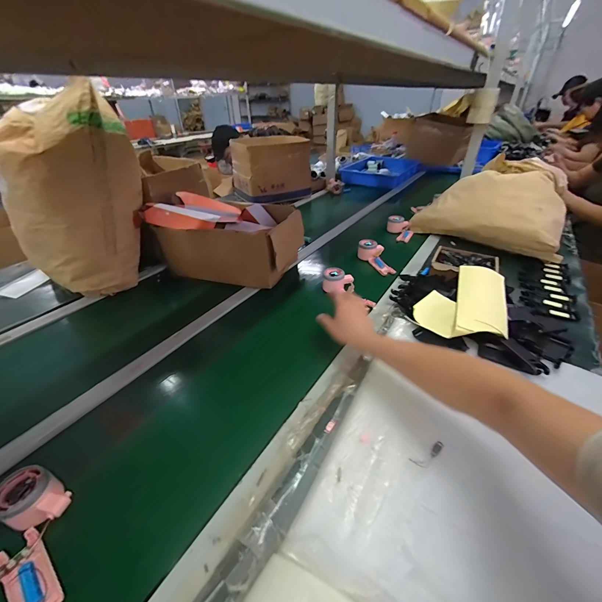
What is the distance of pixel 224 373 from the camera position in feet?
2.352

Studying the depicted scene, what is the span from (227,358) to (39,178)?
1.869 ft

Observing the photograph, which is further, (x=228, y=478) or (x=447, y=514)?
(x=228, y=478)

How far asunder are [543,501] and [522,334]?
0.343 m

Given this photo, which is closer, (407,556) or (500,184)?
(407,556)

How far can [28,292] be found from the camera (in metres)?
0.822

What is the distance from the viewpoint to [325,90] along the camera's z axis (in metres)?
1.388

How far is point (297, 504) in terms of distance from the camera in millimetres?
370

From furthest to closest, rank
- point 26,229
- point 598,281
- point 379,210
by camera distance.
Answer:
point 598,281 > point 379,210 > point 26,229

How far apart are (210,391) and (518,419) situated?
59.3 cm

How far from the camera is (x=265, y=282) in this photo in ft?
2.539

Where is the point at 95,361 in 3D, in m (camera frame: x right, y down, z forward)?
(-0.555, 0.165, 0.776)

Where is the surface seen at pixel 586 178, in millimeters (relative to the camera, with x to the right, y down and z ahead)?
(1367, -588, 1371)

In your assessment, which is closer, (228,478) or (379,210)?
(228,478)

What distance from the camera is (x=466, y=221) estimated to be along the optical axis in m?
0.958

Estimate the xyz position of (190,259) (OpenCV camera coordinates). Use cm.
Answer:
(-31.3, -11.8, 81.6)

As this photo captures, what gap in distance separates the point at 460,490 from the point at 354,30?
2254 mm

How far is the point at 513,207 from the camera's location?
89.0 centimetres

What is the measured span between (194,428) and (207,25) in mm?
2032

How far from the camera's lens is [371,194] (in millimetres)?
1691

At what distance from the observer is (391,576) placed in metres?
0.313

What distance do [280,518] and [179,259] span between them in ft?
2.272

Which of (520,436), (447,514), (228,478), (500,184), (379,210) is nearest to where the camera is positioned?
(520,436)
